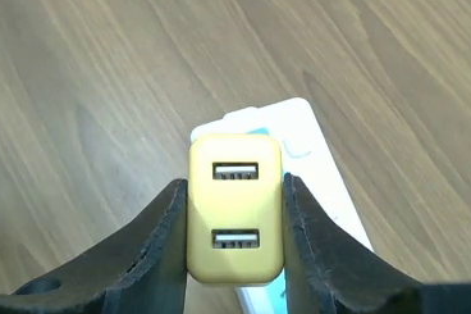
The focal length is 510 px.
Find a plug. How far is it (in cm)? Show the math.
Location: (234, 171)
Opposite edges: (235, 135), (235, 285)
Apparent size = 285 - 135 = 150 px
Actual size: about 3.9 cm
Distance = focal length * actual size / apparent size = 510 * 3.9 / 150 = 13.3 cm
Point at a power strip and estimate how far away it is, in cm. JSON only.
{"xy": [288, 121], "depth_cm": 31.2}
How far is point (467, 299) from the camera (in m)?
0.033
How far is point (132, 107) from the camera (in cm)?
33.8
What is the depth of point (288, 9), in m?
0.386
